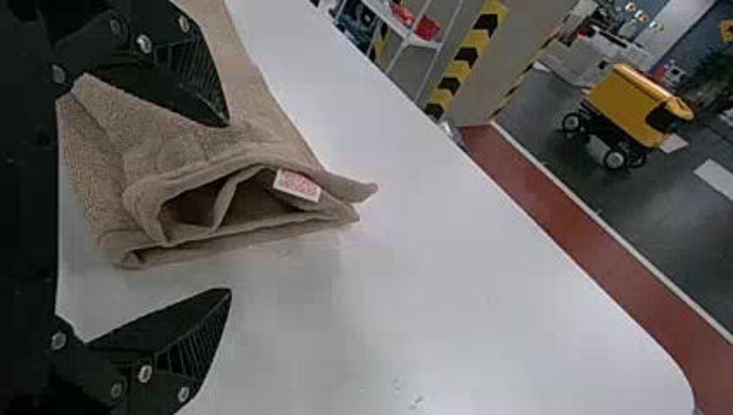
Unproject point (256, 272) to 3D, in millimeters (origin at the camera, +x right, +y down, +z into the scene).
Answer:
(-72, 41, 233)

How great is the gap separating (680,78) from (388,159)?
11438mm

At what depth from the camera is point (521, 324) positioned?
302mm

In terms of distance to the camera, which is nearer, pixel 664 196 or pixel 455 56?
pixel 455 56

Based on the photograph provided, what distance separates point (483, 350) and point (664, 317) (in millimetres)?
2401

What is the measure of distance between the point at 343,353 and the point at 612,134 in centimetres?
410.4

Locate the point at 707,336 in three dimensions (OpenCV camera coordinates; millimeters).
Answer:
(1888, 733, 2096)

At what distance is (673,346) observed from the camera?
1884 millimetres

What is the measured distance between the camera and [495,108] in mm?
2793

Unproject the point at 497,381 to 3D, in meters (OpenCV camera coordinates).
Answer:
(0.084, 0.119, 0.252)

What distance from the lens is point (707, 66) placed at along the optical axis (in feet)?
27.55

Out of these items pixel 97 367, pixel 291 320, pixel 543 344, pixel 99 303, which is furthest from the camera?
pixel 543 344

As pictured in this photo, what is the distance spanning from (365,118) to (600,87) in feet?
12.44

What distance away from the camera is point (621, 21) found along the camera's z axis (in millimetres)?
8922

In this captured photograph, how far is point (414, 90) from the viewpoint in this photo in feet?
7.84

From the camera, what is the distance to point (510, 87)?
268.5 centimetres

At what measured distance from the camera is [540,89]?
4.58m

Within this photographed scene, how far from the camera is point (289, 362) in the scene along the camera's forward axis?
0.20 m

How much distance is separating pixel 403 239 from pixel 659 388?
0.26 metres

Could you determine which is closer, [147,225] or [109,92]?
[147,225]

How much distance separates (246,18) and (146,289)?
1.341 feet

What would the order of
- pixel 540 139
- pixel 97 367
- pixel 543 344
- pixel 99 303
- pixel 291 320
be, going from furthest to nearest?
1. pixel 540 139
2. pixel 543 344
3. pixel 291 320
4. pixel 99 303
5. pixel 97 367

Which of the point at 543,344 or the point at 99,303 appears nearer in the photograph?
the point at 99,303
